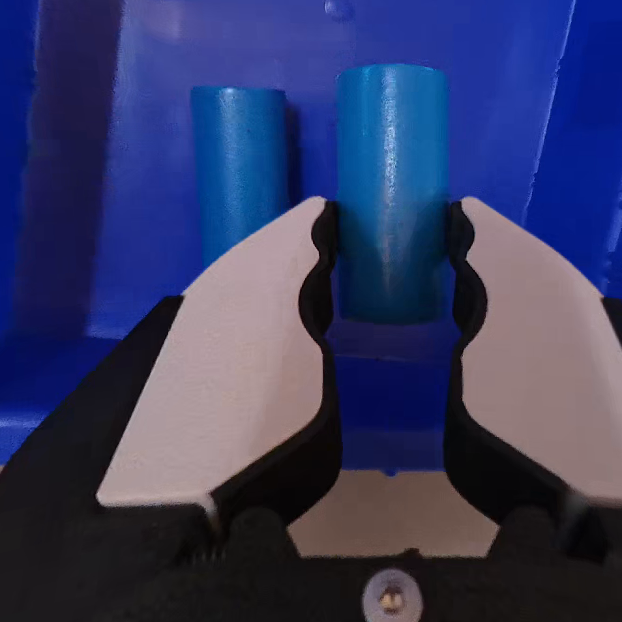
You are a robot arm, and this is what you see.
<question>Depth estimate for the blue cylinder at pixel (x=391, y=152), please. (in mm)</question>
<answer>113</answer>
<question>Which of these is closer to the viewer: point (x=297, y=158) or point (x=343, y=283)?</question>
<answer>point (x=343, y=283)</answer>
<question>how far away is point (x=538, y=265) from the blue cylinder at pixel (x=391, y=152)
(in mm)</question>
<answer>42</answer>
<question>how far away is point (x=538, y=265) from the camera in this shot
(in mm)</question>
<answer>96</answer>
